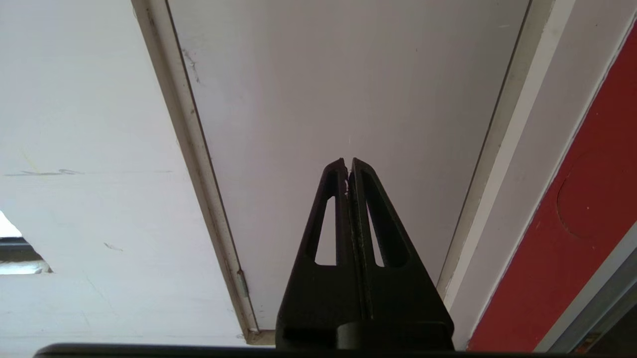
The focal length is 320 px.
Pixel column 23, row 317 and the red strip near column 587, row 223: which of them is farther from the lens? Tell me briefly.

I'd go with pixel column 23, row 317.

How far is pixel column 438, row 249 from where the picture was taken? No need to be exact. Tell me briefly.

0.78 metres or so.

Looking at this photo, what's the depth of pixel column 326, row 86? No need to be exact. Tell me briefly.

The depth is 0.53 metres.

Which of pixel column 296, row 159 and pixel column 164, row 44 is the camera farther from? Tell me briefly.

Pixel column 296, row 159, I'd say.

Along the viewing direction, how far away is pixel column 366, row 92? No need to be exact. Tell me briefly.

Close to 0.54 metres.

